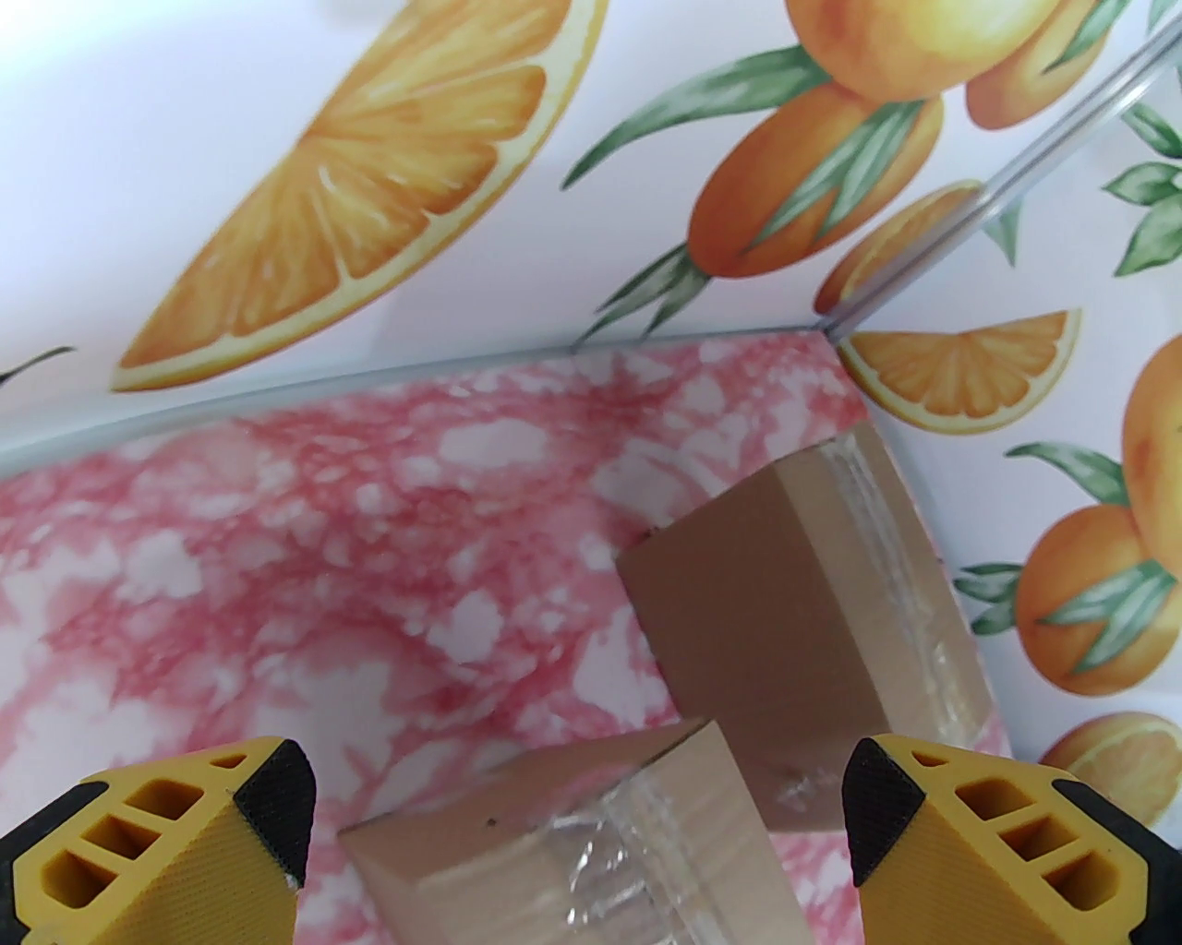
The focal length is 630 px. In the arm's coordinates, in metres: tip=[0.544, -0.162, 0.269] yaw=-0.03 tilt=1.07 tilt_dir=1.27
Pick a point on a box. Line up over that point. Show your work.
Box: at (798, 612)
Spot straight below the gripper: (335, 779)
Error right in the image ≈ 0.212 m
Error up in the image ≈ 0.086 m
Image right, in the arm's axes = (cos(yaw), sin(yaw)) = (cos(-0.03), sin(-0.03)) = (1.000, -0.030)
Image up, in the arm's axes = (-sin(yaw), cos(yaw)) = (0.030, 1.000)
Move = error right × image right + error up × image up = 0.212 × (1.000, -0.030) + 0.086 × (0.030, 1.000) = (0.215, 0.080) m
Goal = tip + move = (0.544, -0.162) + (0.215, 0.080) = (0.759, -0.082) m
Length of the move = √(0.215² + 0.080²) = 0.229 m
Lined up before moving (within 0.02 m)? 0.229 ≥ 0.02, so no
